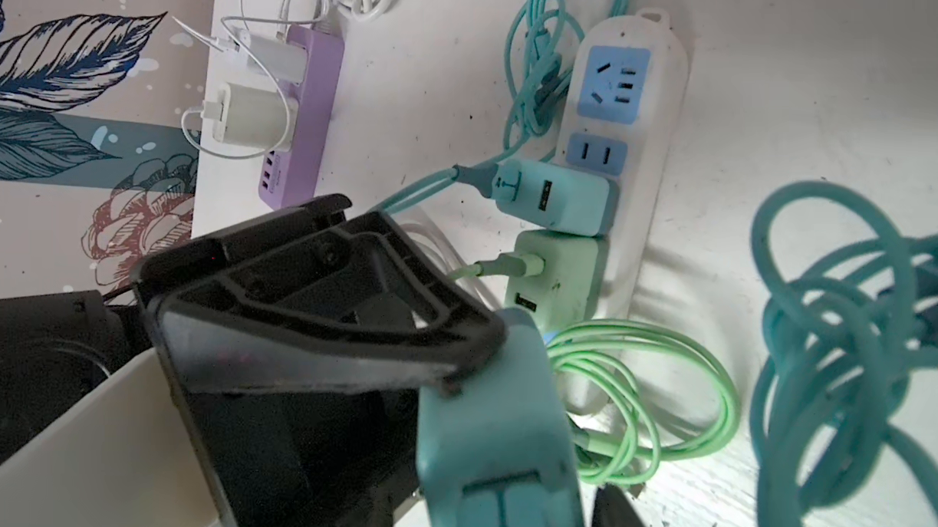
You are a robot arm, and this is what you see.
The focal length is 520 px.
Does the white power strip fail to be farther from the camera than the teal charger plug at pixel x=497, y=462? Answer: No
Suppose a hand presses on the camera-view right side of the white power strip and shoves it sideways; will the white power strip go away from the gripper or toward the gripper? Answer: Toward the gripper
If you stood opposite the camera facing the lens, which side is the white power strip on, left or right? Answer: Left
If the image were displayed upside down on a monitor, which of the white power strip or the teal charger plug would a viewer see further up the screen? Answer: The teal charger plug
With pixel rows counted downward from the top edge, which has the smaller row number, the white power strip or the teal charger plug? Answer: The white power strip
